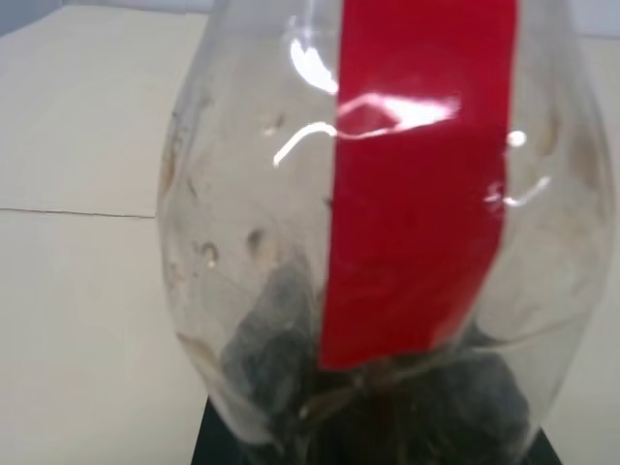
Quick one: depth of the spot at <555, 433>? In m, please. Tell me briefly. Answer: From the lens, the spot at <555, 433> is about 0.133 m away.
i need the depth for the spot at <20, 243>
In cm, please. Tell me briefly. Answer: The camera is separated from the spot at <20, 243> by 18.6 cm.
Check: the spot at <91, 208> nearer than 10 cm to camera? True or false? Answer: false
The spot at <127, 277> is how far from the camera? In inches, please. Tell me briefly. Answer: In this image, the depth of the spot at <127, 277> is roughly 6.8 in.
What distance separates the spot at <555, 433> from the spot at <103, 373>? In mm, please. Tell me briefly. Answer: The real-world distance between the spot at <555, 433> and the spot at <103, 373> is approximately 165 mm.
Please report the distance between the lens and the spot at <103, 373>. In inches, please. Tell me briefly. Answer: The camera sees the spot at <103, 373> at a depth of 5.5 in.
